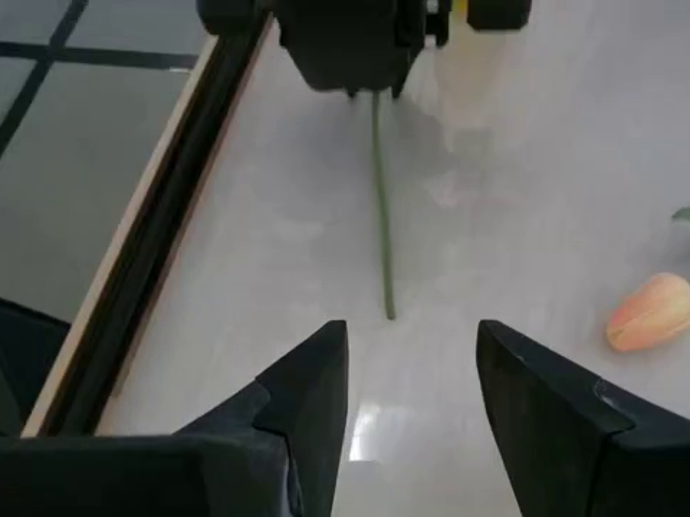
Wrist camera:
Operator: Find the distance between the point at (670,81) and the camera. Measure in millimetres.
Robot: Approx. 301mm
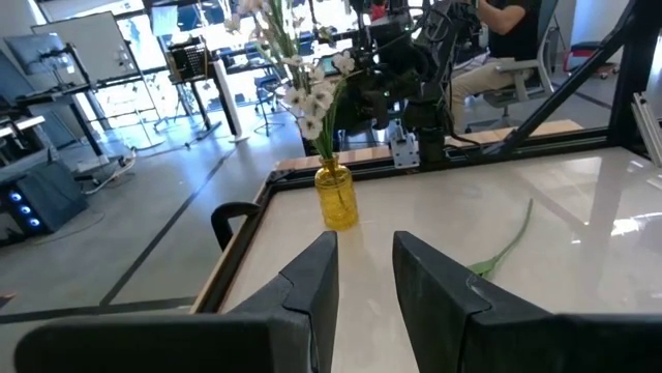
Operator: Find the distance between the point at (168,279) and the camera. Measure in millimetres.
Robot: Approx. 1903mm
